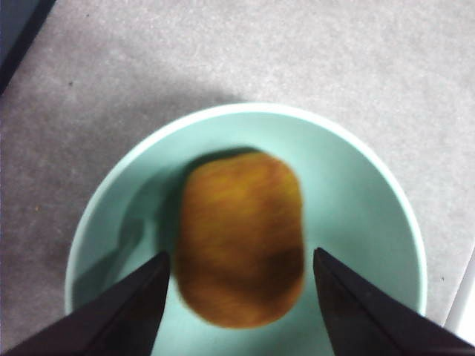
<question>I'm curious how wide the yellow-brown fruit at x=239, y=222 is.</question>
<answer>Approximately 0.048 meters.</answer>
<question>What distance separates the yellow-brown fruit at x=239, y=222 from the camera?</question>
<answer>I'd estimate 0.120 meters.</answer>
